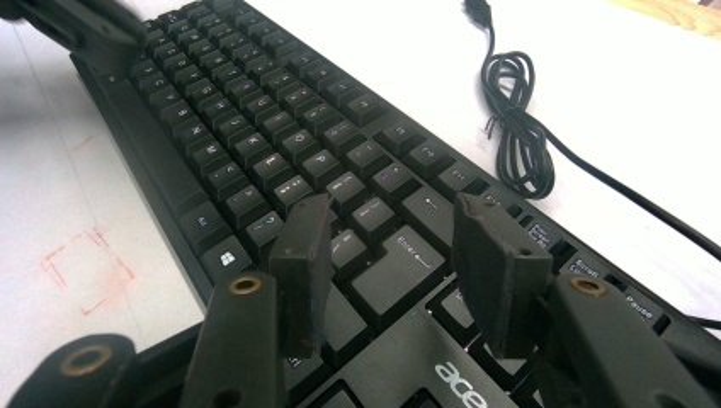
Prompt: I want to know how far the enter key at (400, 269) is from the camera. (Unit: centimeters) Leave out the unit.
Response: 13.8

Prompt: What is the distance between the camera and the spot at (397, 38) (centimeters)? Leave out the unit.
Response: 27.4

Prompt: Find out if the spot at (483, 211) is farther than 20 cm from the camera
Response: nope

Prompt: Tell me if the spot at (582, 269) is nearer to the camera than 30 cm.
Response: yep

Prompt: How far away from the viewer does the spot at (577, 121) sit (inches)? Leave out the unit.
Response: 8.4

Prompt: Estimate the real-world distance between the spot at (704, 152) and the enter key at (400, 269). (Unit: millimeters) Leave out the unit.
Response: 186

